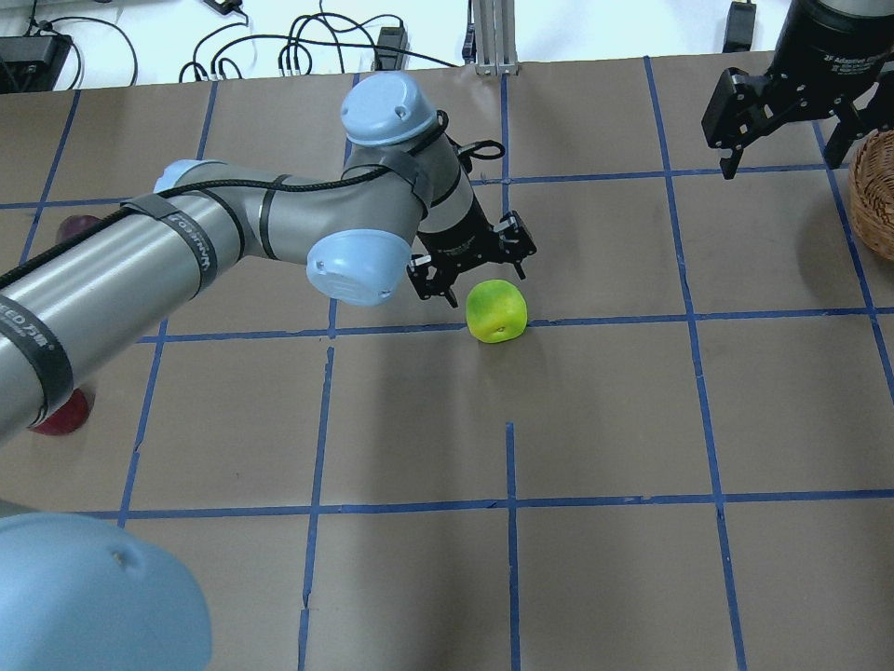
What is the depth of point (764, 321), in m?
0.865
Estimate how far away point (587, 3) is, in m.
1.233
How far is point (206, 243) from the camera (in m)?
0.483
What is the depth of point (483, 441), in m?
0.821
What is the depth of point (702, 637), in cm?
71.5
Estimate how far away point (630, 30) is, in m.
1.205
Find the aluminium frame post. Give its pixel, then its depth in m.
(494, 20), 0.967 m
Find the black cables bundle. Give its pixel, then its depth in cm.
(293, 47), 118.9 cm
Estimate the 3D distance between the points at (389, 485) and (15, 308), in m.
0.503
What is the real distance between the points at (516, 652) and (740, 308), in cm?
51.8
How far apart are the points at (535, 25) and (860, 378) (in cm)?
84.5
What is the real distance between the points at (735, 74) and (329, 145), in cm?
70.8
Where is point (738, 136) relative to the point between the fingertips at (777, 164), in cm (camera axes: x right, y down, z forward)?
-5.3, -1.0, -4.9
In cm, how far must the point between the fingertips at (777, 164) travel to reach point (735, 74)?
11.9
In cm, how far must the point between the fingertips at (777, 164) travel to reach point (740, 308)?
32.7
